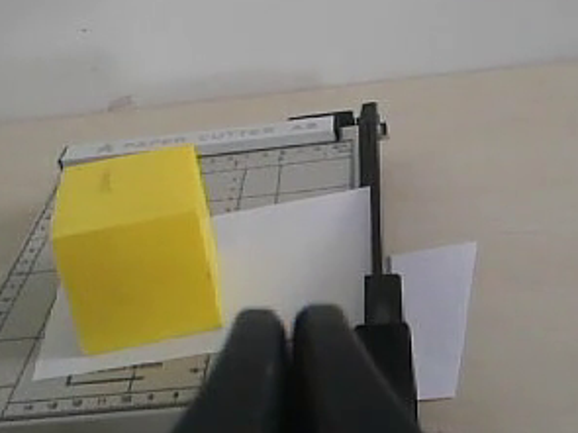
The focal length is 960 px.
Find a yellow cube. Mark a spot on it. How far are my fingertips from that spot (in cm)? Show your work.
Where the fingertips would meet: at (287, 375), depth: about 12.0 cm
Yellow cube: at (132, 232), depth: about 38.2 cm
Forward = object depth - fingertip depth = 38.2 - 12.0 = 26.2 cm
Right of the fingertips: about -6.3 cm
Down from the fingertips: about 1.3 cm
Straight-line distance = sqrt(forward^2 + right^2 + down^2) = sqrt(26.2^2 + (-6.3)^2 + 1.3^2) = 27.0 cm
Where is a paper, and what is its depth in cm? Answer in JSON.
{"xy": [437, 277], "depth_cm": 47.3}
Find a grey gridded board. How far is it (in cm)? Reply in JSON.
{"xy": [2, 424], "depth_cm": 37.7}
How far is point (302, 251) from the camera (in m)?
0.447
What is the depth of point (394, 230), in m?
0.516
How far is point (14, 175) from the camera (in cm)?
64.9
